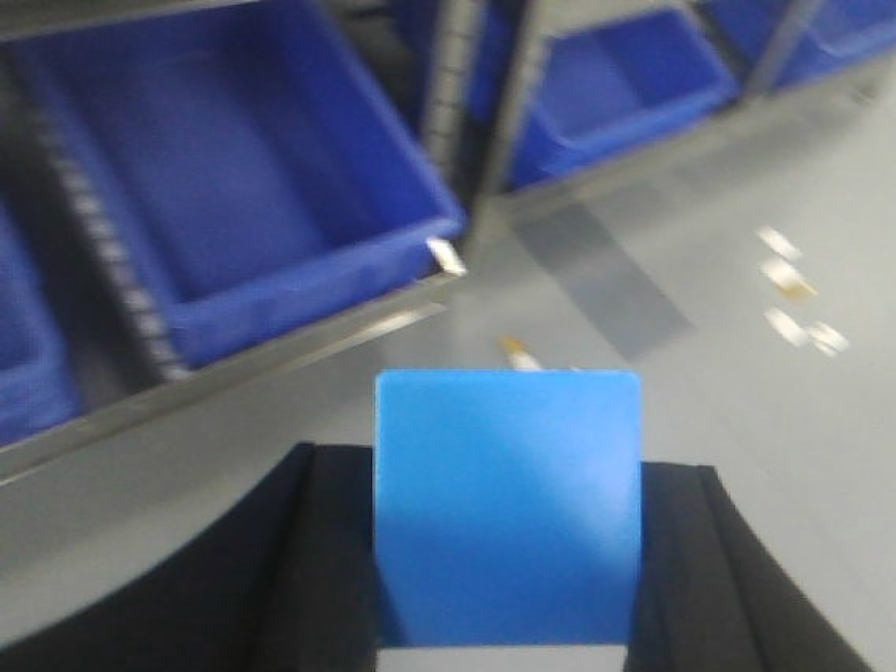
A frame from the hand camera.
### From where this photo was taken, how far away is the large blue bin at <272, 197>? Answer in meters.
1.06m.

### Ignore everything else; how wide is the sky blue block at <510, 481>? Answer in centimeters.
4cm.

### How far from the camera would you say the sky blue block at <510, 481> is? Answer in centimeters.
11cm.

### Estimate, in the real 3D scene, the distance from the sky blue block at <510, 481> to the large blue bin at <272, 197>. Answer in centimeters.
102cm.

